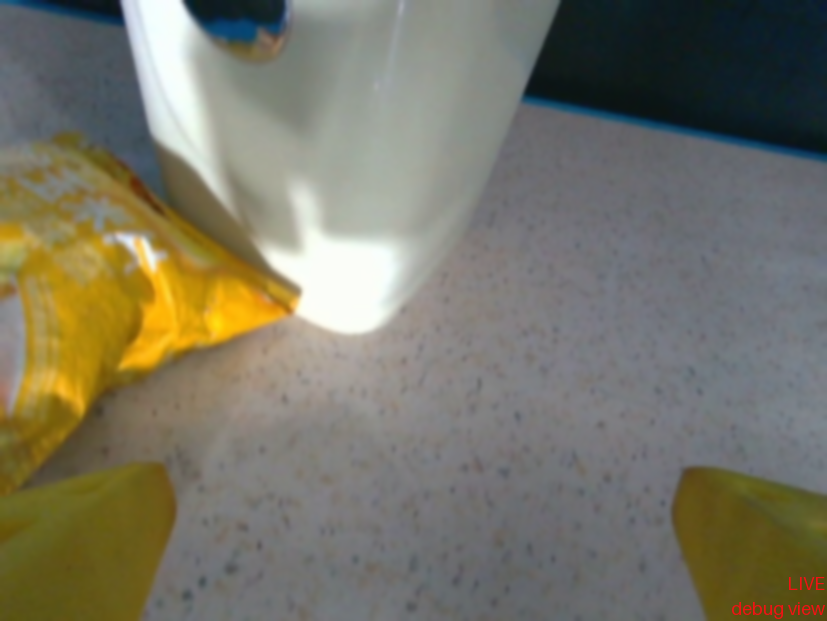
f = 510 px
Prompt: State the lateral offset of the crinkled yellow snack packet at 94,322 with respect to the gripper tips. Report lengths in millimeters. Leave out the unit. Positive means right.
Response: -92

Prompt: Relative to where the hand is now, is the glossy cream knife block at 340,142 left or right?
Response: left

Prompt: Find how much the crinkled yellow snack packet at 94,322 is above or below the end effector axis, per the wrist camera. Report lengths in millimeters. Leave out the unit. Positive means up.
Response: 6

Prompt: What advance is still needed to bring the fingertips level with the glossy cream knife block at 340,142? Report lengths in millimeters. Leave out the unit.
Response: 90

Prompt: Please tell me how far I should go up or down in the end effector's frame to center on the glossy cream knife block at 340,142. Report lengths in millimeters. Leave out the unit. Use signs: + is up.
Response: 49

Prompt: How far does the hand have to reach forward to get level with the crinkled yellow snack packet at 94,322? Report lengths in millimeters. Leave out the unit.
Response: 54

